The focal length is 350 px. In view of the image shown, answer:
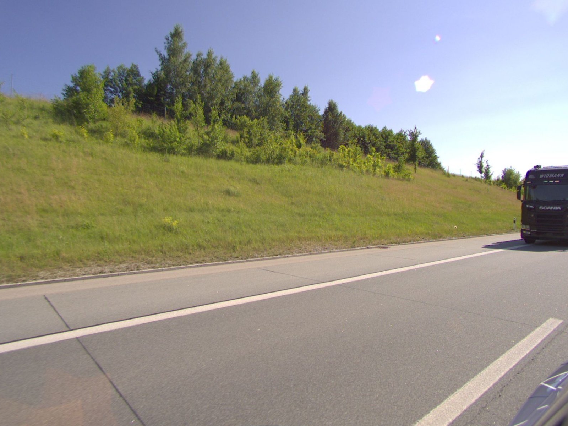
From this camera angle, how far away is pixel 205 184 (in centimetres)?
1757

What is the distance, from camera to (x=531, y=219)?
688 inches

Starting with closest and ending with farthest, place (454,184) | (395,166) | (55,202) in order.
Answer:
(55,202) < (395,166) < (454,184)

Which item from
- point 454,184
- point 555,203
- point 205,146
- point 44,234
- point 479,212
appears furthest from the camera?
point 454,184

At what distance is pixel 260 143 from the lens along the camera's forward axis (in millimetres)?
30555

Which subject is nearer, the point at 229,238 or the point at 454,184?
the point at 229,238

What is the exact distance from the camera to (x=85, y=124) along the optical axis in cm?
1986

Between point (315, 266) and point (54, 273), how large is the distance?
6.33 m

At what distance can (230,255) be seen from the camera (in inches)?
440

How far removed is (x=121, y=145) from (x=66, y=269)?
487 inches

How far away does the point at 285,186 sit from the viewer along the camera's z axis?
2149 cm

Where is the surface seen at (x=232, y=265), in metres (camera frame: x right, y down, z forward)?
(-1.45, 1.42, 9.81)

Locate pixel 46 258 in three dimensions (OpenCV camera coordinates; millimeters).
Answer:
(-5941, 1088, 8568)

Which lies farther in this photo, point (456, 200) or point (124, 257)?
point (456, 200)

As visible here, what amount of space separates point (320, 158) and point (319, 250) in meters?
17.9

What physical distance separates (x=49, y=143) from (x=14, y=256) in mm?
9895

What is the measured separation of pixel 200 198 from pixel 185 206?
1346 mm

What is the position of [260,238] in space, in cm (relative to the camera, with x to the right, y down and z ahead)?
(-94, 94, 1355)

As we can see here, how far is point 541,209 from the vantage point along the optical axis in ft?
56.8

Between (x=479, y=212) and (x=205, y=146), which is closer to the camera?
(x=205, y=146)

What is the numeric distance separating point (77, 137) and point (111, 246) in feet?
36.1

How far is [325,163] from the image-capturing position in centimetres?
3051

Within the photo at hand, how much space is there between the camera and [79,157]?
15.8m
